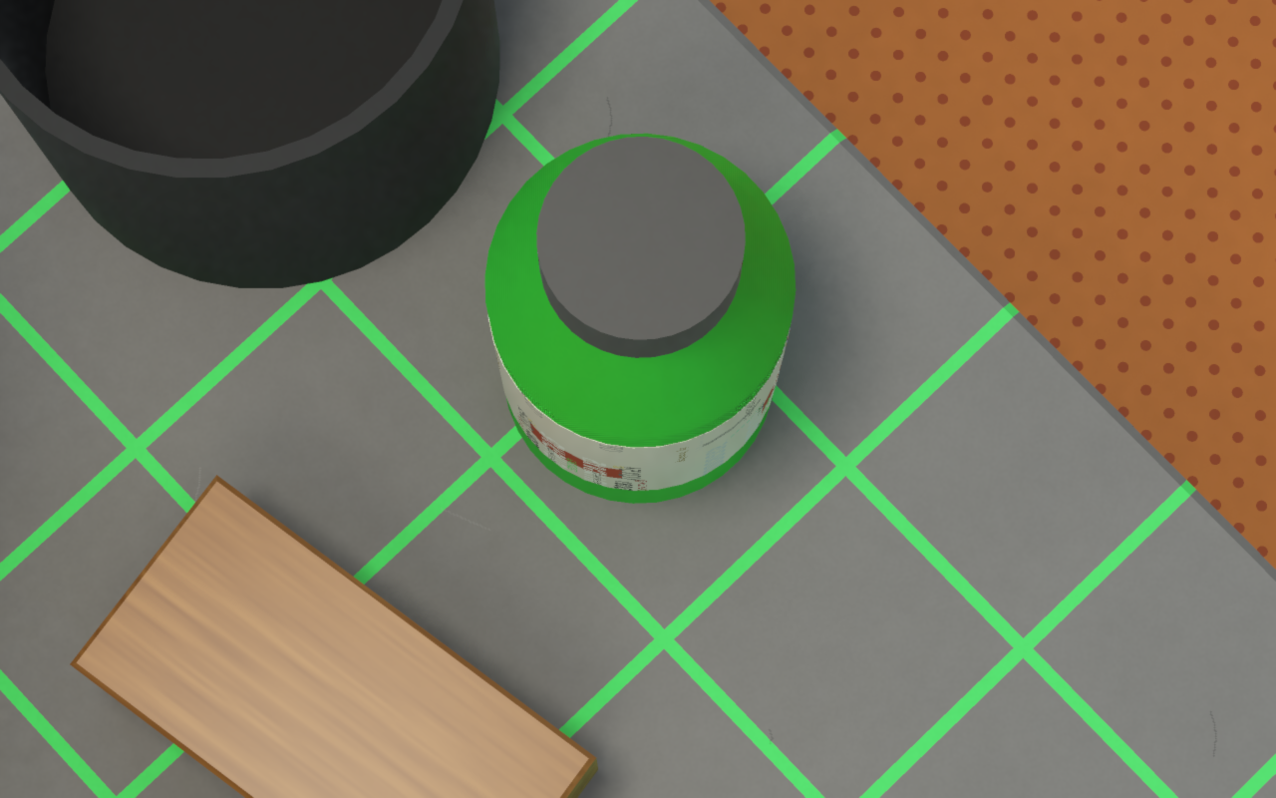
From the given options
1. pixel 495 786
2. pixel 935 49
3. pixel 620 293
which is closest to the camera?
pixel 620 293

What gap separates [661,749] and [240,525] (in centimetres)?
8.3

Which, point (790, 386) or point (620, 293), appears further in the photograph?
point (790, 386)

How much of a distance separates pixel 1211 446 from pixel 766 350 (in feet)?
3.104

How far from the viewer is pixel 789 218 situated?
0.531 metres

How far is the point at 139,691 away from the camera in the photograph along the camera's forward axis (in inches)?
19.07

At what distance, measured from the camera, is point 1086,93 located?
4.595 feet

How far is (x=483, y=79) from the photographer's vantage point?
1.668 feet

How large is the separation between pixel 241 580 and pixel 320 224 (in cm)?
5.9

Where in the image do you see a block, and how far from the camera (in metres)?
(310,675), 0.485 metres

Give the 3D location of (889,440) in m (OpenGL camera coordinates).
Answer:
(0.044, -0.007, -0.524)

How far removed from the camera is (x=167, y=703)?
1.588ft

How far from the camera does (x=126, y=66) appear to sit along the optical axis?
20.95 inches

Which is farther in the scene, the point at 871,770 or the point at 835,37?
the point at 835,37

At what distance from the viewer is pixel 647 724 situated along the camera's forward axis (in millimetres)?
515

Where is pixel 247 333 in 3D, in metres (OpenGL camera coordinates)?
(-0.068, 0.011, -0.527)

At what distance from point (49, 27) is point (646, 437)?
5.86 inches

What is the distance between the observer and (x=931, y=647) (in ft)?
1.697
